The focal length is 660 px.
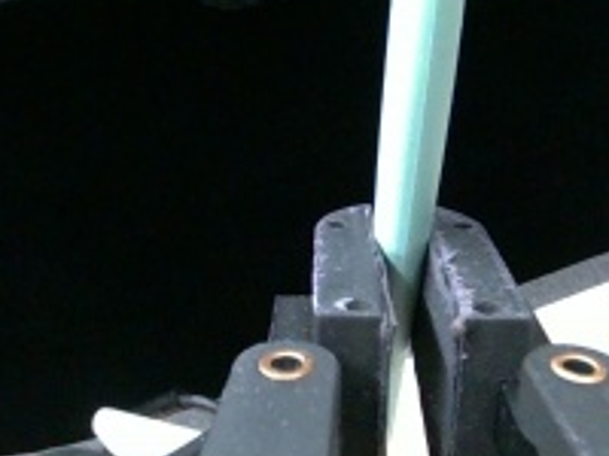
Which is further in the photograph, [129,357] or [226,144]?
[129,357]

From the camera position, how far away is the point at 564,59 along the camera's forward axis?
111.0 cm

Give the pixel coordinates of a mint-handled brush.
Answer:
(424, 74)

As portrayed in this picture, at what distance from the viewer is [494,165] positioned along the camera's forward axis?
1.170 m

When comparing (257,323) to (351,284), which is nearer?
(351,284)

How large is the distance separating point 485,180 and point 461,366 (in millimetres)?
1150

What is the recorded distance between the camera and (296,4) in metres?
0.973

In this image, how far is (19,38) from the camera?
0.911 m

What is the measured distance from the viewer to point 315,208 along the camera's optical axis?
1133 mm

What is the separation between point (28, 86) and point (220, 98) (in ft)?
0.894

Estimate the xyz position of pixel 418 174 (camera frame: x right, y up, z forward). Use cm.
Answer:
(1.6, 0.7, 9.0)

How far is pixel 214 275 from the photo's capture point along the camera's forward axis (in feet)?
3.775

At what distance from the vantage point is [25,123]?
971 mm

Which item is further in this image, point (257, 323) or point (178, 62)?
point (257, 323)

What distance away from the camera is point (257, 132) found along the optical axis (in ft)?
3.451

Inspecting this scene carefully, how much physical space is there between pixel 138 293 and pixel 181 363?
0.548 ft

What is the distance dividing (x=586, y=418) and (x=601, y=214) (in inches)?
52.24

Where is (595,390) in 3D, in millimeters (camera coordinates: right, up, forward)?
(30, -17, 67)
